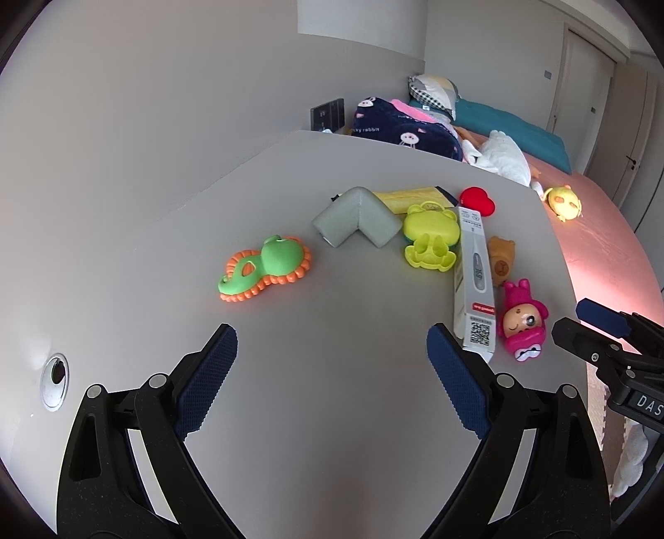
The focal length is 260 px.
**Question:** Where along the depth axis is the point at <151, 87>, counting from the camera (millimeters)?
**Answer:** 172mm

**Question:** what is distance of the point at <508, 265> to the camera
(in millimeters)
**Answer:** 189mm

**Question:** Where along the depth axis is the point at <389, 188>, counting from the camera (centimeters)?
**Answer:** 31.5cm

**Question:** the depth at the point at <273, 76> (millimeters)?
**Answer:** 341mm

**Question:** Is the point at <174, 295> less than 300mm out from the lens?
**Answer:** Yes

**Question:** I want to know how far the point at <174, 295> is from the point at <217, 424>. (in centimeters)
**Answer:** 12.0cm

